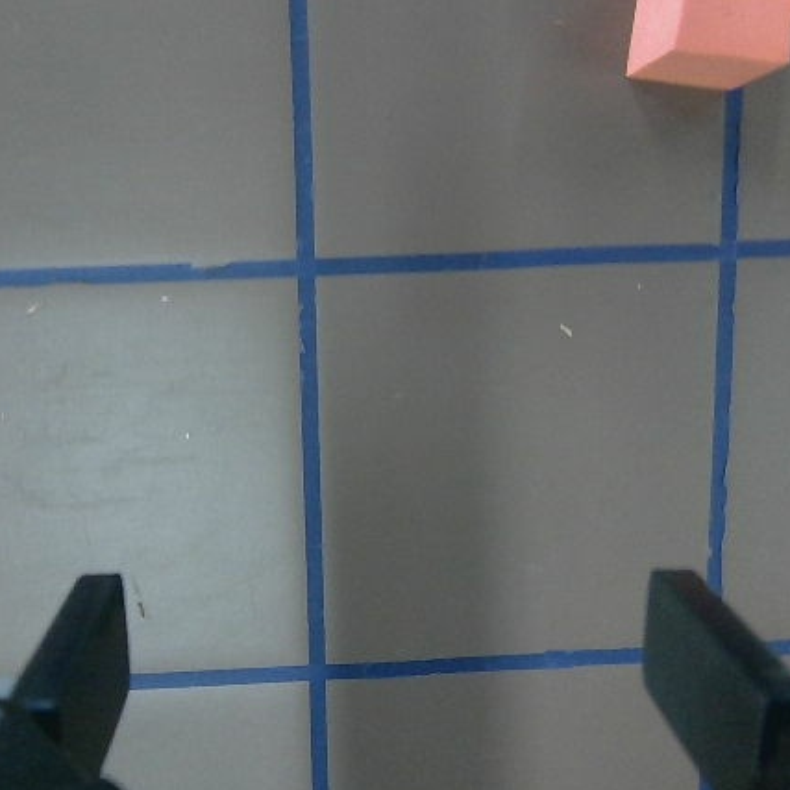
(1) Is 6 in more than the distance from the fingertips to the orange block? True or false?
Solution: false
